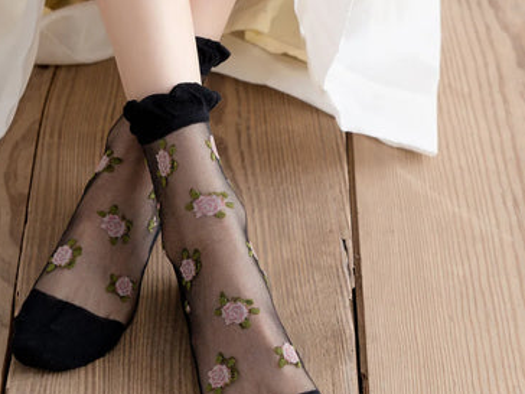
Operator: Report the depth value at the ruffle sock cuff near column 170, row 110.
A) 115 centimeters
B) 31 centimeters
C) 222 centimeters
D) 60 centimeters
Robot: A
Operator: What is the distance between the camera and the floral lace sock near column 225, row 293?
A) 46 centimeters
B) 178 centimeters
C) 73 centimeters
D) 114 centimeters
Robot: D
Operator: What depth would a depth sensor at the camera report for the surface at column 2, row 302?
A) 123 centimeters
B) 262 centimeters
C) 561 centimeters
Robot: A
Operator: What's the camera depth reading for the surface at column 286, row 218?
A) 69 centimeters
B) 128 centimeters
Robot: B
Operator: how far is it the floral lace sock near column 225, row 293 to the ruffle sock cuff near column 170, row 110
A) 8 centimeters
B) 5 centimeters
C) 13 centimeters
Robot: C
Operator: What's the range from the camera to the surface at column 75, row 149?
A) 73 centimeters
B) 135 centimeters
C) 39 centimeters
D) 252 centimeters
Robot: B
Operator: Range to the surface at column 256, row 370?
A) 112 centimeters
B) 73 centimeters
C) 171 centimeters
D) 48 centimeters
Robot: A
